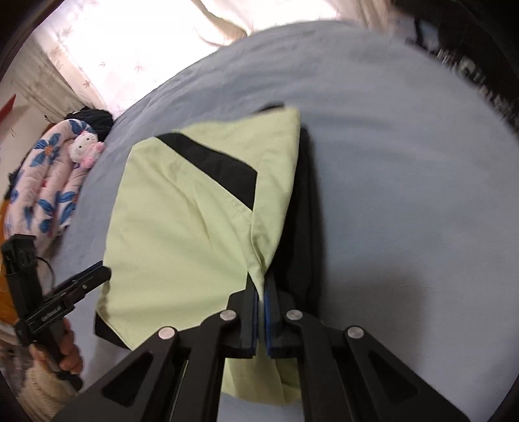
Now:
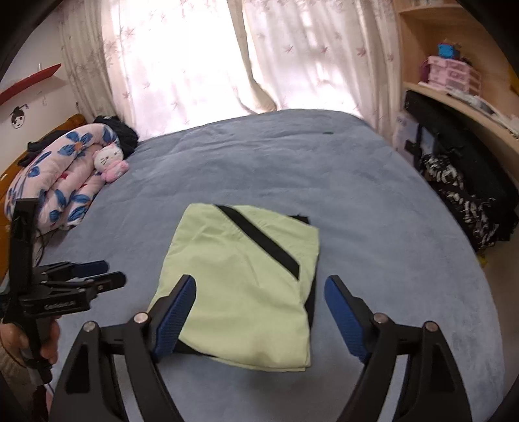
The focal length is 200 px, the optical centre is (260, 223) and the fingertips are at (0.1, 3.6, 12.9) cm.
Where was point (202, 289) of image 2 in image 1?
[141, 264]
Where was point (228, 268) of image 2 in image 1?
[169, 219]
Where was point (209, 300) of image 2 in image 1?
[148, 279]
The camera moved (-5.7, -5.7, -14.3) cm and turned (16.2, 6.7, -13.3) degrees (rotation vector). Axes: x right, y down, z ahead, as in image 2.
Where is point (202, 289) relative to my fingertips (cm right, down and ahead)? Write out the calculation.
Match in image 1: (141, 264)
Lens distortion: large, but it has little effect on this depth
Without the rotation = (141, 264) rotated by (-16.2, -6.7, 13.3) degrees = (79, 296)
Shift in x = 79 − 202 = -123 px
Pixels from centre = 79 − 260 = -181 px
Depth = (focal length × move right − pixels from centre × move ahead) / shift = (200 × (-5.7) − (-181) × (-14.3)) / (-123) = (-1140 − 2588.3) / (-123) = -3728.3 / (-123) = 30.3 cm
Right of the camera ≈ -9.5 cm
Down from the camera ≈ 10.7 cm
From the fingertips = (right, down, depth) − fingertips = (-9.5, 10.7, 30.3) − (0.1, 3.6, 12.9) = (-9.6, 7.1, 17.4) cm
Would closing now pinch that exact spot? no
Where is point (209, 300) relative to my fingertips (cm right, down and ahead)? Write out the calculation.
Match in image 1: (148, 279)
Lens distortion: large, but it has little effect on this depth
Without the rotation = (148, 279) rotated by (-16.2, -6.7, 13.3) degrees = (79, 317)
Shift in x = 79 − 209 = -130 px
Pixels from centre = 79 − 260 = -181 px
Depth = (focal length × move right − pixels from centre × move ahead) / shift = (200 × (-5.7) − (-181) × (-14.3)) / (-130) = (-1140 − 2588.3) / (-130) = -3728.3 / (-130) = 28.7 cm
Right of the camera ≈ -8.0 cm
Down from the camera ≈ 11.9 cm
From the fingertips = (right, down, depth) − fingertips = (-8.0, 11.9, 28.7) − (0.1, 3.6, 12.9) = (-8.1, 8.3, 15.8) cm
Would closing now pinch that exact spot? no
